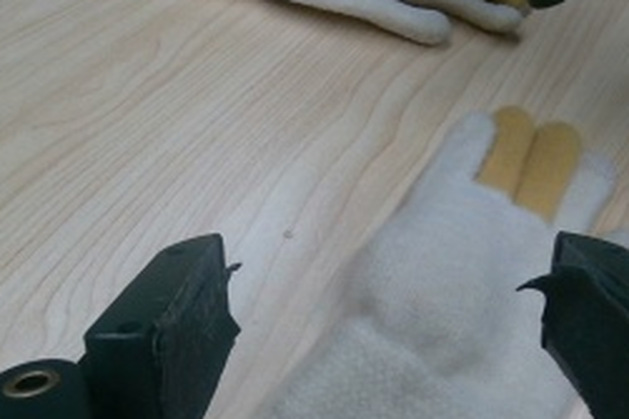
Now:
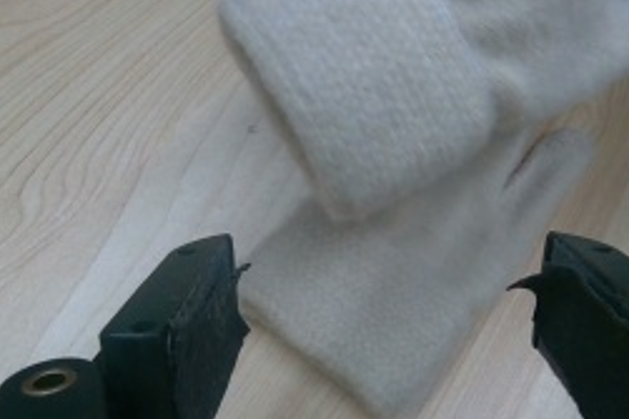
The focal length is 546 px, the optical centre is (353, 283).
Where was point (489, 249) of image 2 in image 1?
[545, 368]
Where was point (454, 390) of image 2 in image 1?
out of view
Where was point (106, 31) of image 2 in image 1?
[140, 130]
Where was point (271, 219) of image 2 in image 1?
[308, 337]
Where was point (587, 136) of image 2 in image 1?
out of view
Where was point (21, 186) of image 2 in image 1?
[47, 302]
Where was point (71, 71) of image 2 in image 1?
[103, 174]
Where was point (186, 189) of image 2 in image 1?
hidden
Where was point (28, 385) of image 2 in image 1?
on the gripper
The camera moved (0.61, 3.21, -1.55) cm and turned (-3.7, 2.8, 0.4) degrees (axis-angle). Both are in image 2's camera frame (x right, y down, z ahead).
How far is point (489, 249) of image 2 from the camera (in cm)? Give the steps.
Same point in image 1: (545, 368)
Lens distortion: small
With the camera's turn undone = (545, 368) rotated by (3.7, -2.8, -0.4) degrees = (515, 330)
Disparity in y = 330 - 249 = 81 px
Pixels from centre = 330 - 283 = 47 px
Depth = (focal length * move down - pixels from centre * move ahead) / disparity = (546 * 3.21 - 47 * (-1.55)) / 81 = (1752.66 - (-72.85)) / 81 = 1825.51 / 81 = 22.5 cm
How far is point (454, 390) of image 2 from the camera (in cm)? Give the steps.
Same point in image 1: out of view, so can't triangulate
Depth by eye: about 19.7 cm
